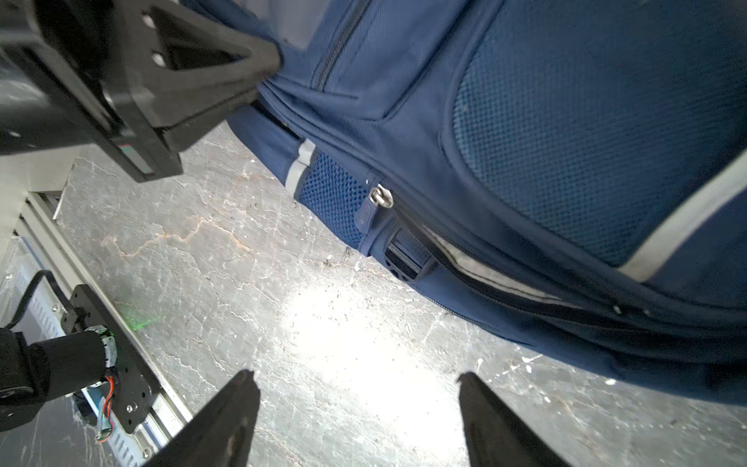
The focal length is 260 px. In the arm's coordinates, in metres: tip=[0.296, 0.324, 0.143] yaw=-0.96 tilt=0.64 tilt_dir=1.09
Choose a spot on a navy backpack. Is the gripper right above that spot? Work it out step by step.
Navy backpack: at (512, 144)
Going straight down, the gripper lands at: (415, 314)
Error right in the picture ~ 0.056 m
Error up in the picture ~ 0.087 m
Picture right, in the arm's axes = (cos(yaw), sin(yaw)) = (cos(-0.96), sin(-0.96)) = (0.574, -0.819)
Picture up, in the arm's axes = (-sin(yaw), cos(yaw)) = (0.819, 0.574)
Move = error right * picture right + error up * picture up = 0.056 * (0.574, -0.819) + 0.087 * (0.819, 0.574) = (0.103, 0.004) m
Target = tip + move = (0.296, 0.324) + (0.103, 0.004) = (0.399, 0.328) m
Length of the move = sqrt(0.103**2 + 0.004**2) = 0.103 m
Lined up (within 0.02 m)? 0.103 >= 0.02, so no
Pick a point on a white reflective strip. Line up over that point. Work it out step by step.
White reflective strip: at (654, 253)
Going straight down, the gripper lands at: (415, 314)
Error right in the picture ~ 0.104 m
Error up in the picture ~ 0.044 m
Picture right, in the arm's axes = (cos(yaw), sin(yaw)) = (cos(-0.96), sin(-0.96)) = (0.574, -0.819)
Picture up, in the arm's axes = (-sin(yaw), cos(yaw)) = (0.819, 0.574)
Move = error right * picture right + error up * picture up = 0.104 * (0.574, -0.819) + 0.044 * (0.819, 0.574) = (0.096, -0.060) m
Target = tip + move = (0.296, 0.324) + (0.096, -0.060) = (0.392, 0.264) m
Length of the move = sqrt(0.096**2 + (-0.060)**2) = 0.113 m
Lined up already (within 0.02 m)? 0.113 >= 0.02, so no
